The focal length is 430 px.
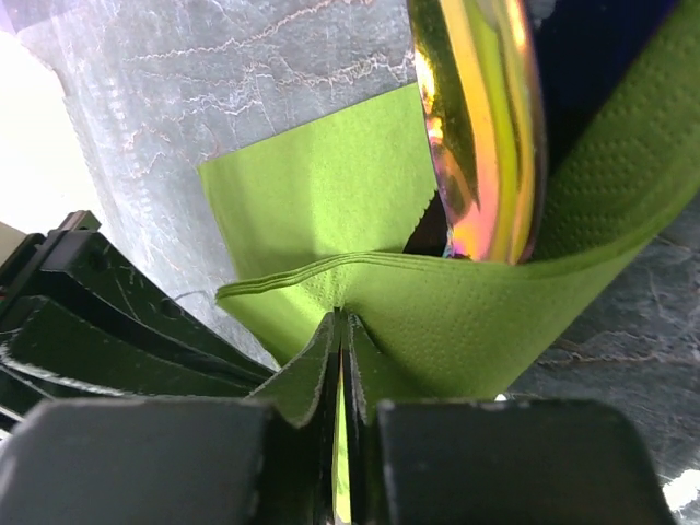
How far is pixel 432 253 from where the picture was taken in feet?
0.346

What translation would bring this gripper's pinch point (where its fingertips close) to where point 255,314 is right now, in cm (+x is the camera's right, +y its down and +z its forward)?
(-3.9, 0.2, 4.0)

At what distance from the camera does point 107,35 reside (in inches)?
9.19

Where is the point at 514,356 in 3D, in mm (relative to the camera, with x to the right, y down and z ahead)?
(37, 21, 95)

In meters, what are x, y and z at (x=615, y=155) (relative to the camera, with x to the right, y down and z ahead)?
(0.042, -0.017, 0.067)

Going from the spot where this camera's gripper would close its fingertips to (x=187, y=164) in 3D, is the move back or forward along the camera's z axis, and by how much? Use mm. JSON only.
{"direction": "forward", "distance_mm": 69}

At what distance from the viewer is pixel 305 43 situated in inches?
4.52

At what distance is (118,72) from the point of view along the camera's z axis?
0.244m

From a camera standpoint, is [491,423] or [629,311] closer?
[491,423]

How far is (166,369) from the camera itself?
160 mm

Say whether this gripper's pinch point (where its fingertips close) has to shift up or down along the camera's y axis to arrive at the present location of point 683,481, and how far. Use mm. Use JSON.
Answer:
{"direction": "down", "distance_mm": 22}

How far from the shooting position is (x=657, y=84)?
0.196 feet

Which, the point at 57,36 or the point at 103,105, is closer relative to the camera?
the point at 103,105

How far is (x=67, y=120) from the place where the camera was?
0.410 meters

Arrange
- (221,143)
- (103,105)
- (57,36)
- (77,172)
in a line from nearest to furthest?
(221,143), (103,105), (57,36), (77,172)

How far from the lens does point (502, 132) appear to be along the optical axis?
7.1cm

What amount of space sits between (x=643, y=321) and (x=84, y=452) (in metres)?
0.086

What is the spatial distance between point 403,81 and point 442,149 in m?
0.025

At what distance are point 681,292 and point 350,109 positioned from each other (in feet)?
0.269

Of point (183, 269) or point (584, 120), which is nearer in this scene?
point (584, 120)

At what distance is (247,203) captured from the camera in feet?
0.588

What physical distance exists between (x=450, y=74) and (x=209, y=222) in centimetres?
17.9

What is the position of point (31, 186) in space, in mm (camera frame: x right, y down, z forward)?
(-432, -105, 577)

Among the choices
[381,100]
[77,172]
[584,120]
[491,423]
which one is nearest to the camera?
[491,423]

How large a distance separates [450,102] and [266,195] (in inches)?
4.01

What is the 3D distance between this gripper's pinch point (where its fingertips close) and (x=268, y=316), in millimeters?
48

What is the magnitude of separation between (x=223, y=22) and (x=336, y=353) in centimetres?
11.5
